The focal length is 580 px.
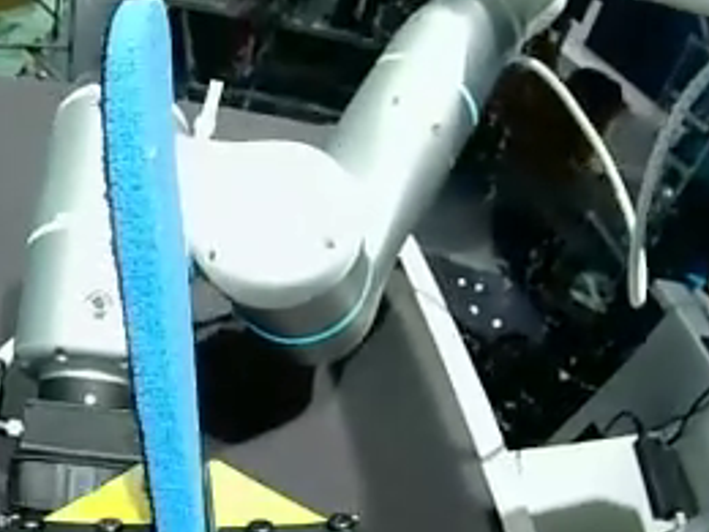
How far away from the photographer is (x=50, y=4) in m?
2.632

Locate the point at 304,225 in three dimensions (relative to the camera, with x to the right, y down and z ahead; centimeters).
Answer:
(-2.8, -2.3, 32.5)

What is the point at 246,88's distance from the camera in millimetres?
2340

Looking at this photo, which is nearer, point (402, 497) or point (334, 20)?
point (402, 497)

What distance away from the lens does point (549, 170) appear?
3309 millimetres

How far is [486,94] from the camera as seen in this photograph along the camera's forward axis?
1.554 ft

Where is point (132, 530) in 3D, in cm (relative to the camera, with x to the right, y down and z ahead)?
(-3.4, 4.4, 8.3)

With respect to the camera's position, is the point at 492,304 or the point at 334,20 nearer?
the point at 492,304

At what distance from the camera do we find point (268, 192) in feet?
1.073

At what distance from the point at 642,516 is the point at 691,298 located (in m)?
0.476

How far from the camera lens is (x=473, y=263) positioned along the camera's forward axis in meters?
2.262

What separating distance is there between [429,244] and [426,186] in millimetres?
1836

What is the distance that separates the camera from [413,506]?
0.461m

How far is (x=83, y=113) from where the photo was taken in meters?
0.324

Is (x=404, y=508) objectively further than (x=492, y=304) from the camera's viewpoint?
No

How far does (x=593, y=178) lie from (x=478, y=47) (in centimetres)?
330.9

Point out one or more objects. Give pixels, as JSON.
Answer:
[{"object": "insole", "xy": [145, 233]}]

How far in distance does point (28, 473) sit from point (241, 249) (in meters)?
0.165
